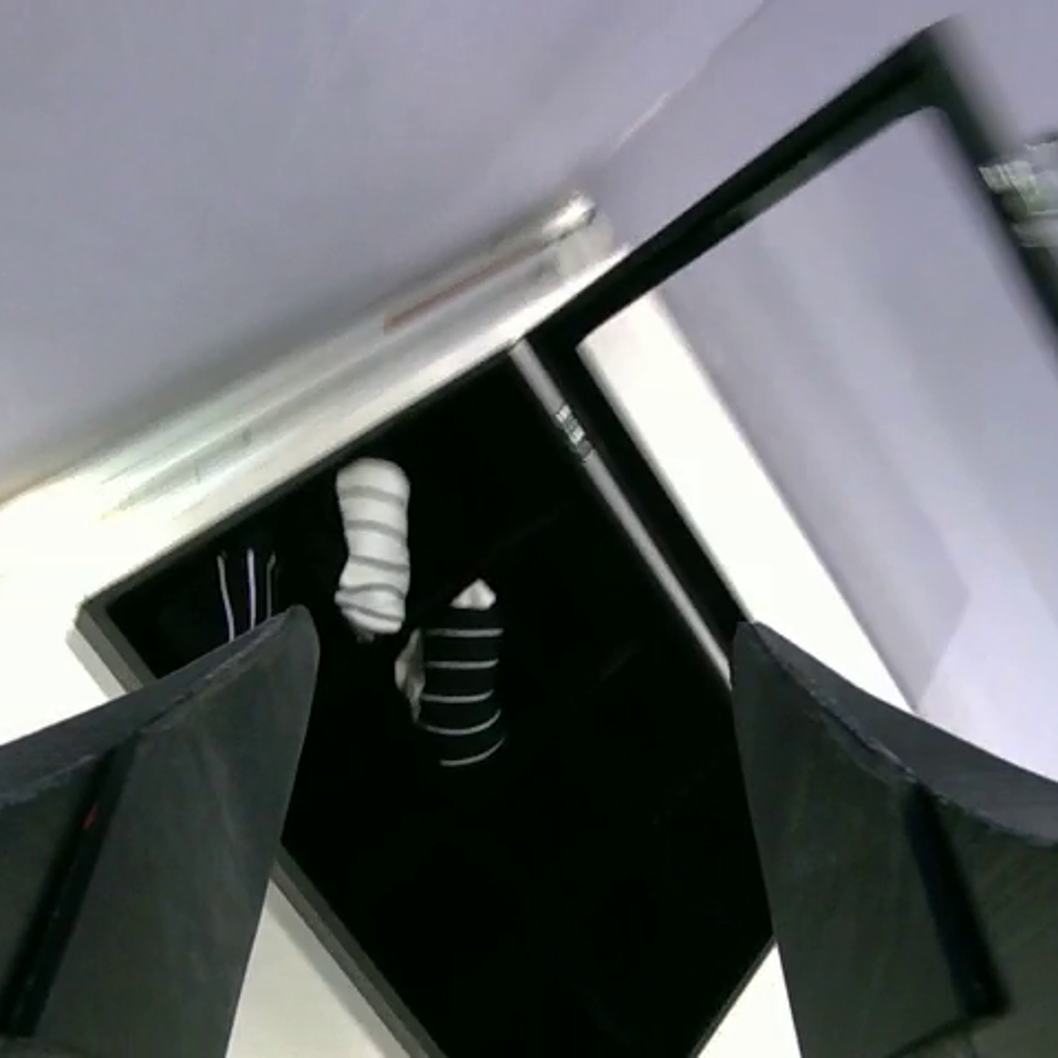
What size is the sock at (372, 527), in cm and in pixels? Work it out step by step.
Real span ≈ 8.6 cm
Endpoints: (372, 459), (372, 635)
Span in the image = 635 - 459 = 176 px
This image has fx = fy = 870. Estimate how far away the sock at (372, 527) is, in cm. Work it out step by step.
Depth = focal length · real span / span in the image = 870 · 8.6 / 176 = 42.5 cm
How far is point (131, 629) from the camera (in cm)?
34.7
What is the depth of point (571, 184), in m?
0.56
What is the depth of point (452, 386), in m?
0.45
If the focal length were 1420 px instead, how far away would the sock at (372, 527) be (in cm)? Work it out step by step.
Depth = focal length · real span / span in the image = 1420 · 8.6 / 176 = 69.4 cm
